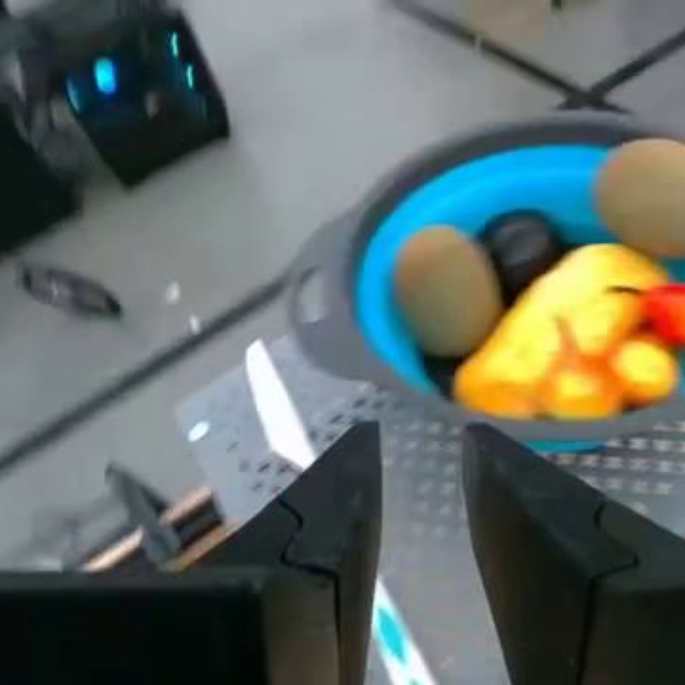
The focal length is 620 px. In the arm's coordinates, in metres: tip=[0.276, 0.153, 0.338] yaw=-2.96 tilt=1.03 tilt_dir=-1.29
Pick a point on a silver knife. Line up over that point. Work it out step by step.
Silver knife: at (271, 396)
Spot straight below the gripper: below the picture
Error right in the picture ≈ -0.099 m
Error up in the picture ≈ 0.147 m
Picture right, in the arm's axes = (cos(yaw), sin(yaw)) = (cos(-2.96), sin(-2.96)) = (-0.984, -0.181)
Picture up, in the arm's axes = (-sin(yaw), cos(yaw)) = (0.181, -0.984)
Move = error right · picture right + error up · picture up = -0.099 · (-0.984, -0.181) + 0.147 · (0.181, -0.984) = (0.124, -0.127) m
Goal = tip + move = (0.276, 0.153) + (0.124, -0.127) = (0.400, 0.026) m
Length of the move = √(0.124² + (-0.127)²) = 0.177 m
Already lined up (within 0.02 m)? 0.177 ≥ 0.02, so no
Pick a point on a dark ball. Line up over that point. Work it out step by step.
Dark ball: at (518, 242)
Spot straight below the gripper: below the picture
Error right in the picture ≈ 0.044 m
Error up in the picture ≈ 0.176 m
Picture right, in the arm's axes = (cos(yaw), sin(yaw)) = (cos(-2.96), sin(-2.96)) = (-0.984, -0.181)
Picture up, in the arm's axes = (-sin(yaw), cos(yaw)) = (0.181, -0.984)
Move = error right · picture right + error up · picture up = 0.044 · (-0.984, -0.181) + 0.176 · (0.181, -0.984) = (-0.011, -0.181) m
Goal = tip + move = (0.276, 0.153) + (-0.011, -0.181) = (0.265, -0.028) m
Length of the move = √((-0.011)² + (-0.181)²) = 0.181 m
Already lined up (within 0.02 m)? 0.181 ≥ 0.02, so no
